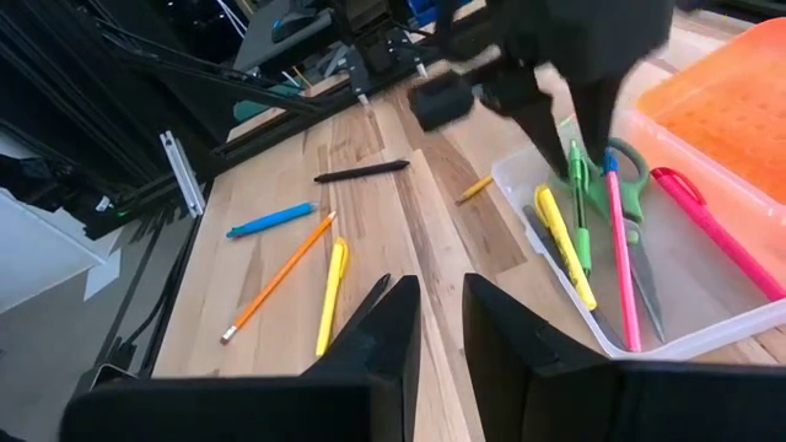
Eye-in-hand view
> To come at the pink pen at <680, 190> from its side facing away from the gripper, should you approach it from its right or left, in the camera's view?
Right
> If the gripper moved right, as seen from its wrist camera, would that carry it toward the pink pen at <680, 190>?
Yes
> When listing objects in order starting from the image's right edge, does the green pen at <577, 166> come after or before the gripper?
Before
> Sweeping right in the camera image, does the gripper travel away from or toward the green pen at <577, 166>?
Toward
